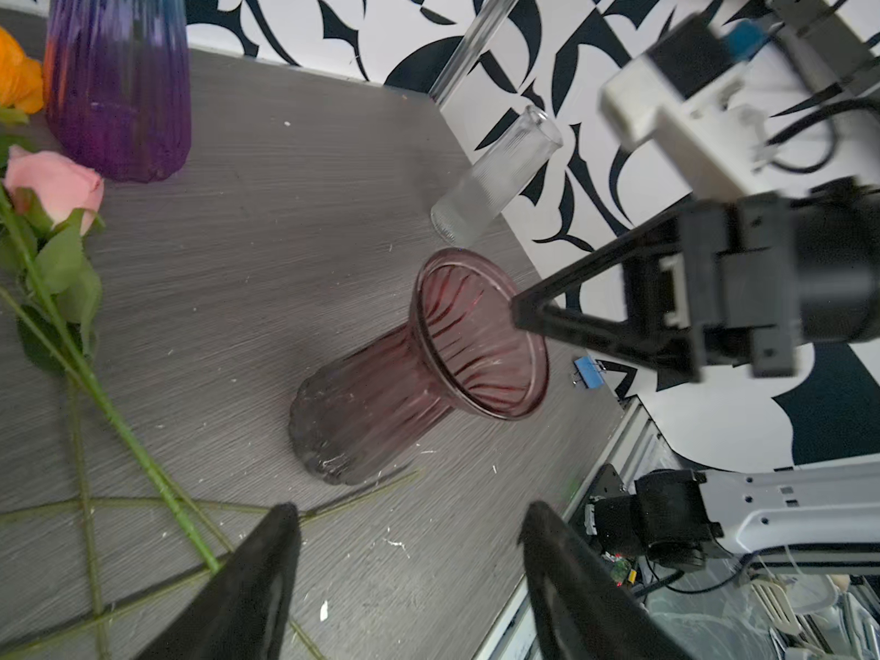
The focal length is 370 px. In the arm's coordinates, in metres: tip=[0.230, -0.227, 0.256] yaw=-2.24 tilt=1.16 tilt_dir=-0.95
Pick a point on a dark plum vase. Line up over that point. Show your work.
Dark plum vase: pixel (116, 47)
Where the gripper would land: (221, 571)
Error right in the image ≈ -0.169 m
Error up in the image ≈ 0.293 m
Image right, in the arm's axes = (cos(yaw), sin(yaw)) = (cos(-2.24), sin(-2.24)) = (-0.620, -0.784)
Image up, in the arm's axes = (-sin(yaw), cos(yaw)) = (0.784, -0.620)
Move = error right × image right + error up × image up = -0.169 × (-0.620, -0.784) + 0.293 × (0.784, -0.620) = (0.334, -0.049) m
Goal = tip + move = (0.230, -0.227) + (0.334, -0.049) = (0.564, -0.276) m
Length of the move = √(0.334² + (-0.049)²) = 0.338 m
Lined up before the move (within 0.02 m)? 0.338 ≥ 0.02, so no
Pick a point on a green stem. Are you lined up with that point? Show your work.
Green stem: pixel (91, 386)
Where the gripper would land: (221, 571)
Error right in the image ≈ -0.112 m
Error up in the image ≈ 0.096 m
Image right, in the arm's axes = (cos(yaw), sin(yaw)) = (cos(-2.24), sin(-2.24)) = (-0.620, -0.784)
Image up, in the arm's axes = (-sin(yaw), cos(yaw)) = (0.784, -0.620)
Move = error right × image right + error up × image up = -0.112 × (-0.620, -0.784) + 0.096 × (0.784, -0.620) = (0.145, 0.028) m
Goal = tip + move = (0.230, -0.227) + (0.145, 0.028) = (0.375, -0.199) m
Length of the move = √(0.145² + 0.028²) = 0.148 m
Lined up (within 0.02 m)? 0.148 ≥ 0.02, so no
